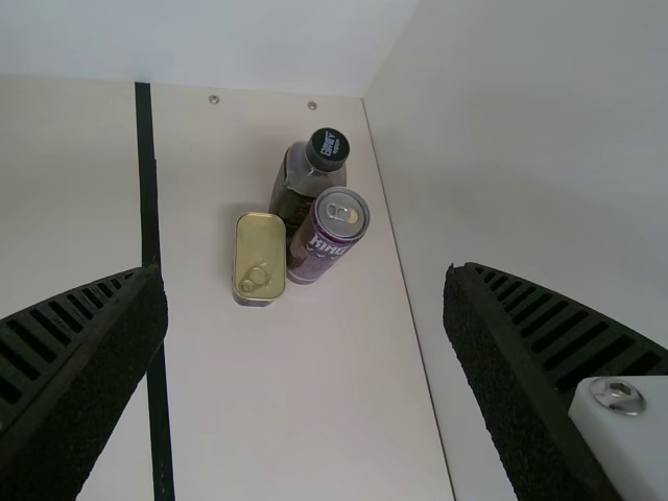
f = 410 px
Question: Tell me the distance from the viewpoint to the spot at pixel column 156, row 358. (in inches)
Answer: 16.7

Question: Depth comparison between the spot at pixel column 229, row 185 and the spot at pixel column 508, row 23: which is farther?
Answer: spot at pixel column 229, row 185

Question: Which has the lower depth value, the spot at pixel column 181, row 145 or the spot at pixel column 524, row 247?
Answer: spot at pixel column 524, row 247

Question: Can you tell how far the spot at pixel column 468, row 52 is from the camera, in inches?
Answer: 16.6

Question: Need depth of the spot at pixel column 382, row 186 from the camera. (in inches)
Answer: 23.6

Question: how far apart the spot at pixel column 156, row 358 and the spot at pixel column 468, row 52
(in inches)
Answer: 17.9

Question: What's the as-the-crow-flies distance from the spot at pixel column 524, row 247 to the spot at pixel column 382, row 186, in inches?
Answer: 10.4

